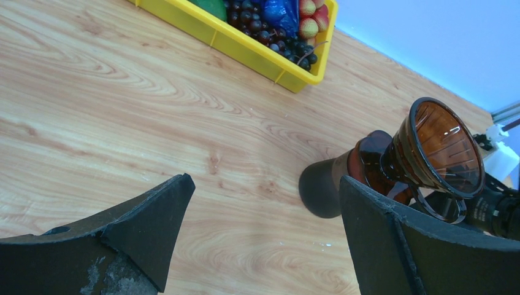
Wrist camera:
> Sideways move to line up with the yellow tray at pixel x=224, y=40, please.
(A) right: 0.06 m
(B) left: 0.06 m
(B) left: 0.06 m
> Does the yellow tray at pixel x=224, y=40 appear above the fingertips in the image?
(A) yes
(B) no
(A) yes
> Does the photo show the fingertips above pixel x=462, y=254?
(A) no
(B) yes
(B) yes
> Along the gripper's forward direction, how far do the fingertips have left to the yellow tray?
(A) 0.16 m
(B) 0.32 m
(B) 0.32 m
